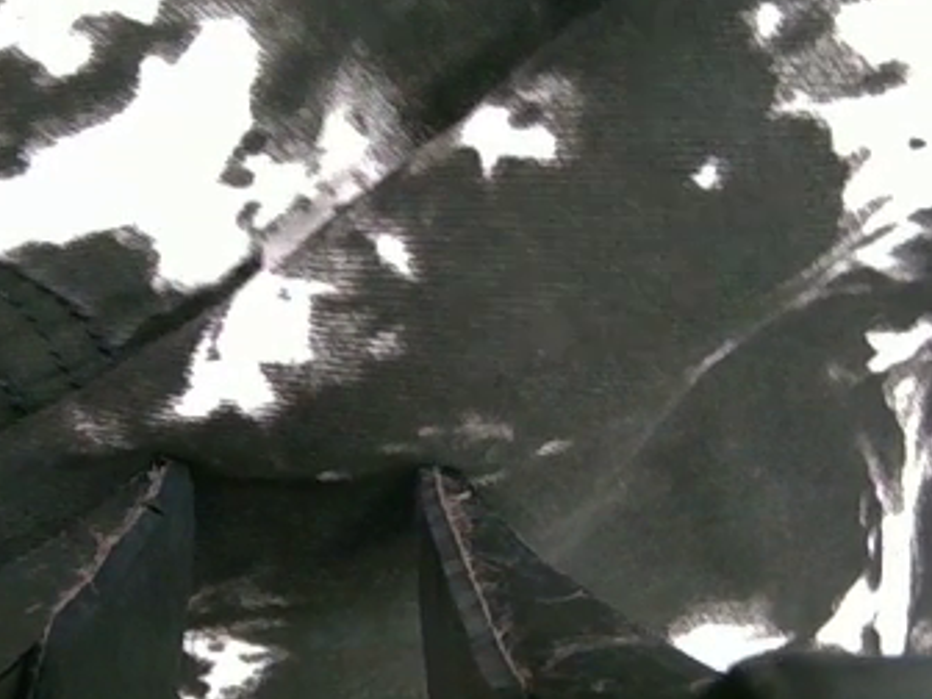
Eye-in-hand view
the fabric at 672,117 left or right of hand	right
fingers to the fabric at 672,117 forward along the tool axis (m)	0.029
